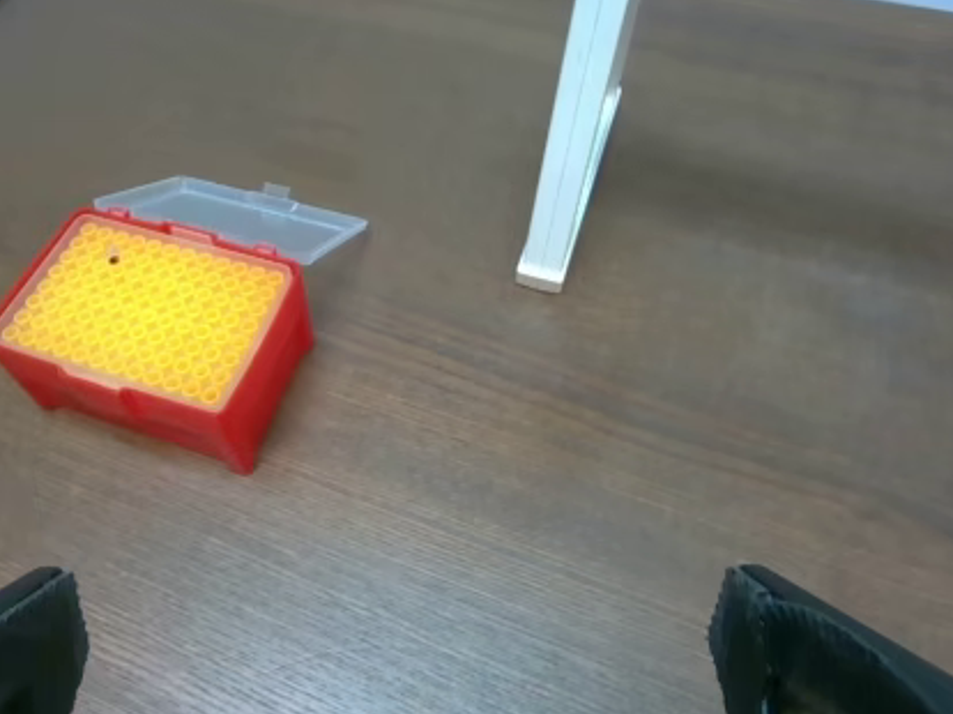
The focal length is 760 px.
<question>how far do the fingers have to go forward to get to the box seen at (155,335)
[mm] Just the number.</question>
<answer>217</answer>
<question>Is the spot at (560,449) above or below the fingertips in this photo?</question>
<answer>Above.</answer>
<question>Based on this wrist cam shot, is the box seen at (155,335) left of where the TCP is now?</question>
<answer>Yes.</answer>
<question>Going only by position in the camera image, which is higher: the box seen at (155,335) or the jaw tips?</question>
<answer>The box seen at (155,335).</answer>
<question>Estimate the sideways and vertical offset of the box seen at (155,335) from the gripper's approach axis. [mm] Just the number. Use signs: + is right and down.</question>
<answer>(-108, 73)</answer>
